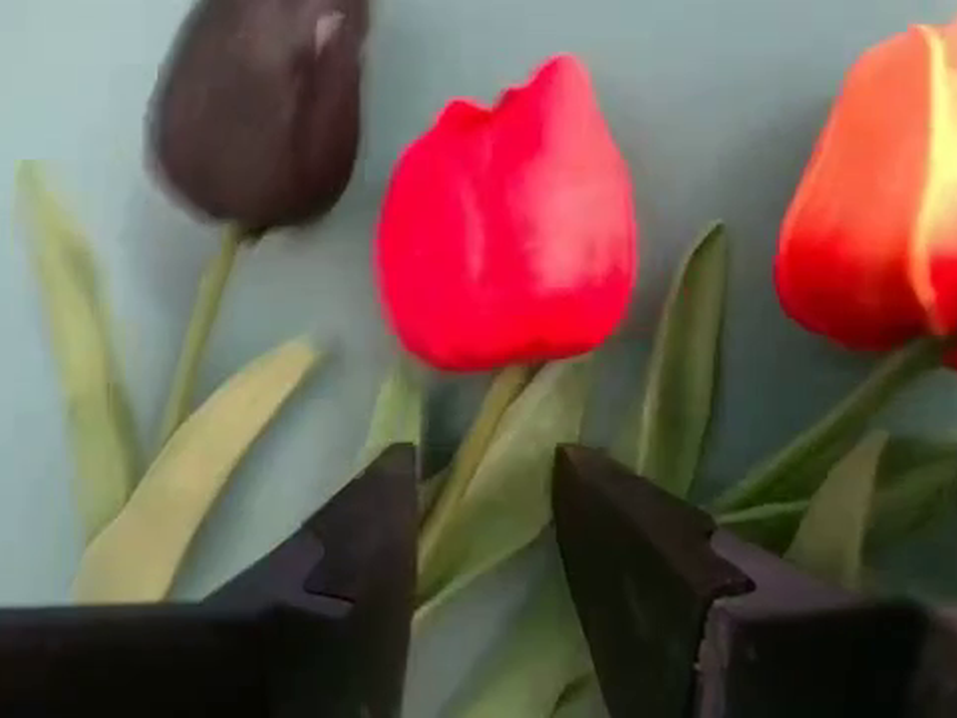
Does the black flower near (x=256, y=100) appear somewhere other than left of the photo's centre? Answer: No.
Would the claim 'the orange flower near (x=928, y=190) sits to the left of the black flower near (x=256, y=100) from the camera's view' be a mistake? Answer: Yes.
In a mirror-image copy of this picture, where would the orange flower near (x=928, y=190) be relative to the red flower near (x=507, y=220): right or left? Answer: Left.
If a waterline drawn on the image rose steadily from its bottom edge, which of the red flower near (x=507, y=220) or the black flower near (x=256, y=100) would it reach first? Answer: The red flower.
